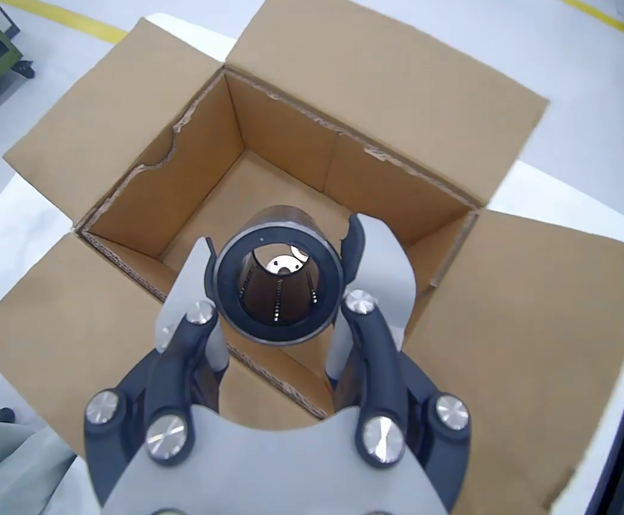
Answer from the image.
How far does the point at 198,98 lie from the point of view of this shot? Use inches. Looks like 11.2 inches.
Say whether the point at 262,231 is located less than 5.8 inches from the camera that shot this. Yep.
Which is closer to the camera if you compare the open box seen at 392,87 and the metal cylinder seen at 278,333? The nearer one is the metal cylinder.
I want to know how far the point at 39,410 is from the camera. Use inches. Around 7.6 inches.
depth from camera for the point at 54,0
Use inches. It's about 49.1 inches away.
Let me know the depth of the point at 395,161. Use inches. About 11.1 inches from the camera.
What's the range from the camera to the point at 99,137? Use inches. The camera is 10.3 inches from the point at 99,137.
